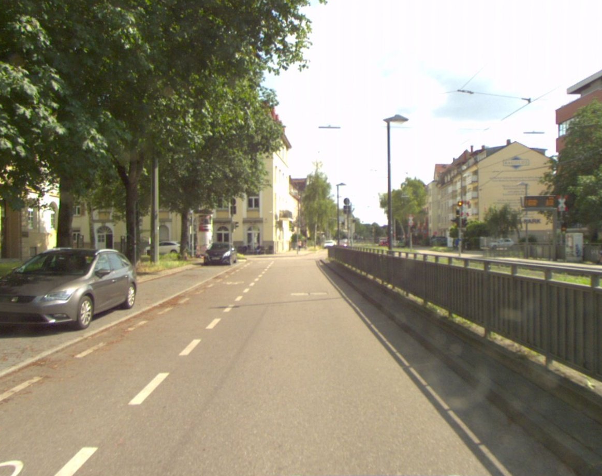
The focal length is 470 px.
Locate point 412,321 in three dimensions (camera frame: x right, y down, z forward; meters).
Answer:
(2.09, 1.56, 8.85)

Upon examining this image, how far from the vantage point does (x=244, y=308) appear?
38.6 feet

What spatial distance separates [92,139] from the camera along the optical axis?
8.21 m

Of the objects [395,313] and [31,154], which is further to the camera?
[395,313]

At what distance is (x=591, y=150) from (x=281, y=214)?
33.4m

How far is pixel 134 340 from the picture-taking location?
843 centimetres

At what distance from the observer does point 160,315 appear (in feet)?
37.1

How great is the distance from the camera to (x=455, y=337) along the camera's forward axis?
6773mm

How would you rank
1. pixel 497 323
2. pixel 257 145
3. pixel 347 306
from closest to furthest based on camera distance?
pixel 497 323
pixel 347 306
pixel 257 145

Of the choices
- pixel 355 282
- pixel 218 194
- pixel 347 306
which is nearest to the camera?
pixel 347 306

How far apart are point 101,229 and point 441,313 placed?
55.9 m

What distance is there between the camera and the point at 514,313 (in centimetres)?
508

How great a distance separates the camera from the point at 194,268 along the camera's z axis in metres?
26.5

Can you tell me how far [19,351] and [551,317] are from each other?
7500 millimetres

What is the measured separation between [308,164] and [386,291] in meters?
67.1

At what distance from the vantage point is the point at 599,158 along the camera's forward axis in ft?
126

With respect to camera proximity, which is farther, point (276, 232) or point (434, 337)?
point (276, 232)

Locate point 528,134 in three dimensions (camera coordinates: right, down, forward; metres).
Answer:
(13.39, -6.06, 28.01)

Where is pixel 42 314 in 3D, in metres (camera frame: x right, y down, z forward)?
(-4.30, 1.26, 7.79)

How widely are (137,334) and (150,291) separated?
7.28 meters

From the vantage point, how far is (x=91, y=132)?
8017 mm

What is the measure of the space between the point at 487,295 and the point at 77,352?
6229mm
